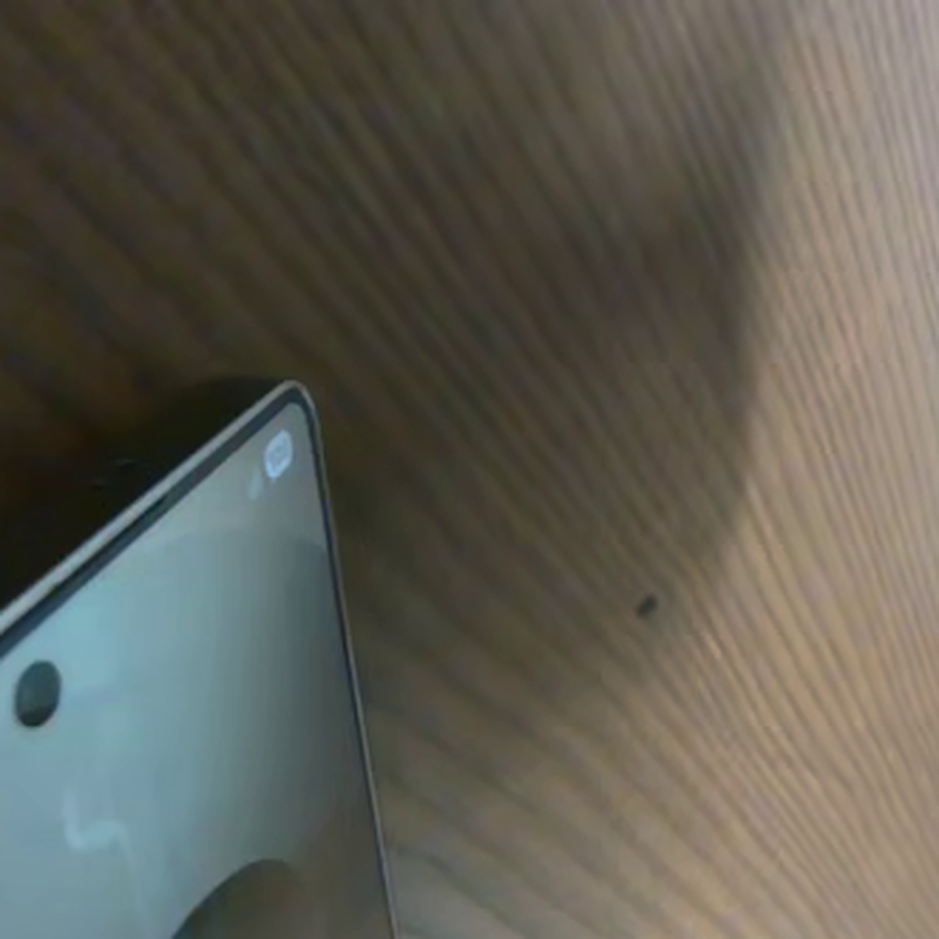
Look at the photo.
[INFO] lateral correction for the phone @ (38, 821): Left.
